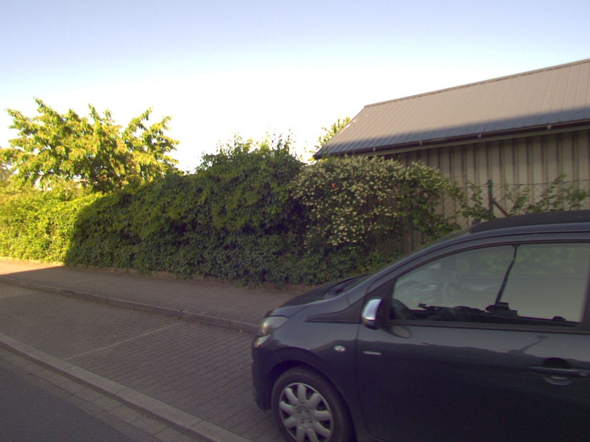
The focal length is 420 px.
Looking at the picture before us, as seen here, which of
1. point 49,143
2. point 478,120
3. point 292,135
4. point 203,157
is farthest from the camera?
point 49,143

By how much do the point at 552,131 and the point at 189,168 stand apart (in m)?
6.48

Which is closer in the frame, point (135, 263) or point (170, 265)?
point (170, 265)

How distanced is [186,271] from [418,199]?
15.9ft

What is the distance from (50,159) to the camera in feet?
38.0

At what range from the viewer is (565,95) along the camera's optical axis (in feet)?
20.2

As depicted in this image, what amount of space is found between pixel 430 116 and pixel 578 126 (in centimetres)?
216

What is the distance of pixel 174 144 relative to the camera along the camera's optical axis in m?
14.7

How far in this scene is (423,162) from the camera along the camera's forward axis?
699 cm

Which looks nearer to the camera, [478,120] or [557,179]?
[557,179]

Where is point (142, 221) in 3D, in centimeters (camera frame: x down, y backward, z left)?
(1, -946, 353)

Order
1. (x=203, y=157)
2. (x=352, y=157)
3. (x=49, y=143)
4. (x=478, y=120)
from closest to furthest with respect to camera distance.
(x=478, y=120) → (x=352, y=157) → (x=203, y=157) → (x=49, y=143)

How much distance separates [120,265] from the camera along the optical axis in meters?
10.2

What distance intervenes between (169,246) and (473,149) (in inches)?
236

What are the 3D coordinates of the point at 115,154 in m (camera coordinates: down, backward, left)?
(-2.10, -13.13, 5.82)

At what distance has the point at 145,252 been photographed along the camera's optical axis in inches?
376

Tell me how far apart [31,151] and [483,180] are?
13057mm

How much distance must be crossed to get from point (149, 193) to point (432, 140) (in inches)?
240

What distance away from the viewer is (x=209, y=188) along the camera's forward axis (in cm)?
781

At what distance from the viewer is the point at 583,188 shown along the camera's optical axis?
19.3 feet

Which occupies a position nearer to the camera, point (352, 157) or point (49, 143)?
point (352, 157)

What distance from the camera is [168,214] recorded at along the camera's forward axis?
8.52 meters

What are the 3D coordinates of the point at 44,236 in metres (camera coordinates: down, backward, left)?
(0.45, -12.25, 7.70)
